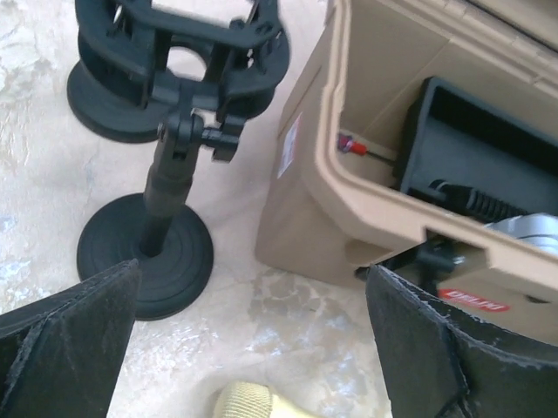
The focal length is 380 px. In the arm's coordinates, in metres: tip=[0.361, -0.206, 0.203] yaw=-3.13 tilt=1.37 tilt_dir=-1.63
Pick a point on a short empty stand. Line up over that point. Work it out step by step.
Short empty stand: at (172, 174)
Going straight down, the gripper lands at: (183, 349)
Gap right in the image ~ -0.035 m
Gap up in the image ~ 0.060 m
Image right, in the arm's axes = (cos(yaw), sin(yaw)) = (cos(-3.13), sin(-3.13)) = (-1.000, -0.012)
Image up, in the arm's axes = (-sin(yaw), cos(yaw)) = (0.012, -1.000)
Move = gap right * image right + gap up * image up = -0.035 * (-1.000, -0.012) + 0.060 * (0.012, -1.000) = (0.036, -0.060) m
New position = tip + move = (0.361, -0.206) + (0.036, -0.060) = (0.397, -0.266) m
Length of the move = sqrt(0.036**2 + (-0.060)**2) = 0.070 m
Lined up before moving (within 0.02 m)? 0.070 >= 0.02, so no
